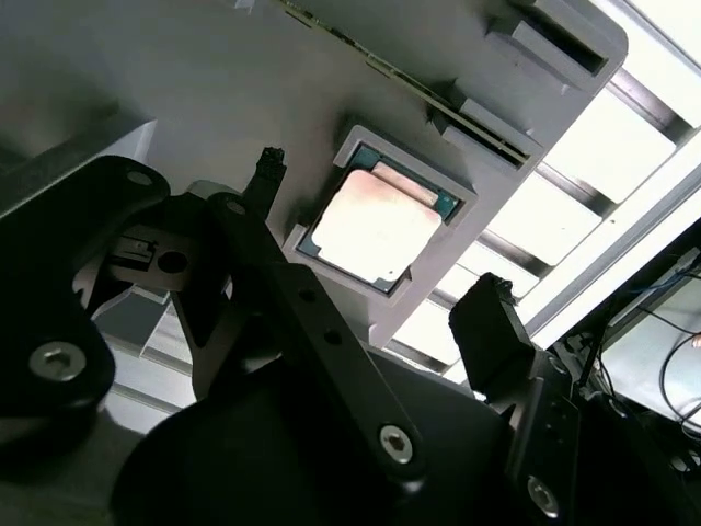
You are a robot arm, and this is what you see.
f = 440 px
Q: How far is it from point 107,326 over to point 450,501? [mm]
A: 168 mm.
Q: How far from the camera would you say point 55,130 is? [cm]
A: 17.3 cm.
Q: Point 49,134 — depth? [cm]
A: 17.4 cm.
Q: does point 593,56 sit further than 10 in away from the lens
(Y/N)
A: N.
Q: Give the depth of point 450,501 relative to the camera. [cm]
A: 6.4 cm.
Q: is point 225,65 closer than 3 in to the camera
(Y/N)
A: N.
